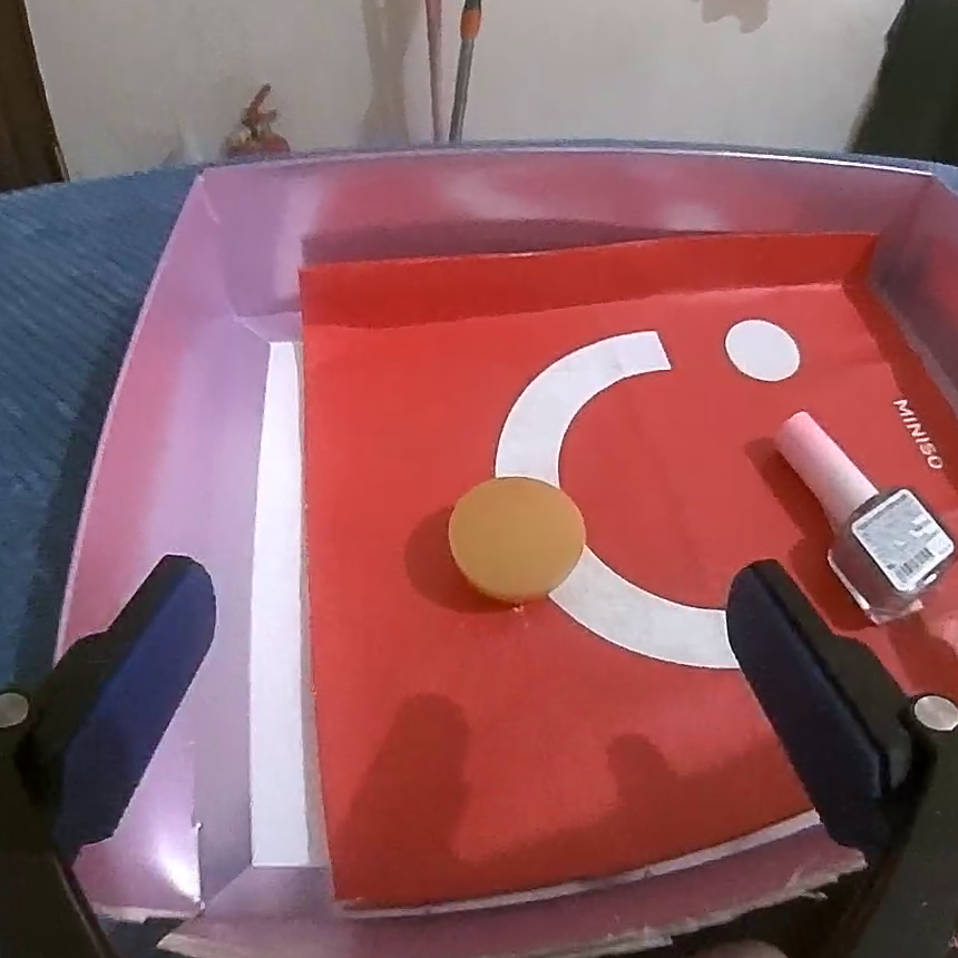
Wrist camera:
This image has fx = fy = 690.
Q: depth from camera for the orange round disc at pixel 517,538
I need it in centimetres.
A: 18.6 centimetres
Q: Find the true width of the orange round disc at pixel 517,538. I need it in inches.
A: 1.5 inches
